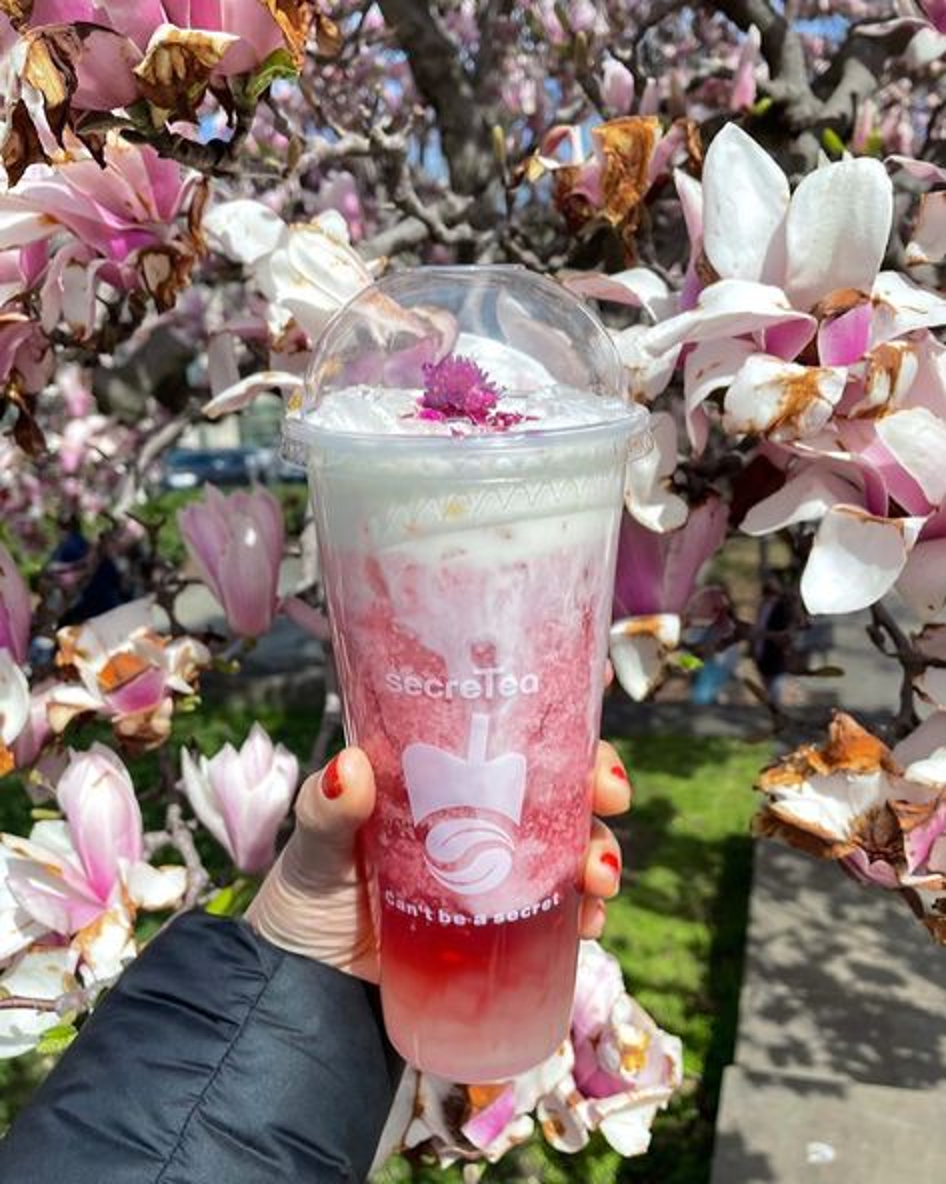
### Which is nearer to the camera, would you say: the pink magnolia flower seen at column 659, row 593 or the point at column 129, row 47?
the point at column 129, row 47

### depth of the pink drink seen at column 475, row 641
43.6 centimeters

### how far past the point at column 37, row 57 is the point at column 943, row 397, depth-wise
6.6 centimeters

### How far does the camera sit from the clear dome lid?
49.4 centimeters

### Say how far the pink magnolia flower seen at column 659, row 593 is from the clear dome lid seen at column 465, row 335.
12.0 centimeters

### Q: distance between the pink drink seen at column 475, row 641 and the point at column 129, row 47?
17.4 centimeters

### what's the real distance the point at column 37, row 57 to the point at column 405, row 333
13.0 centimeters

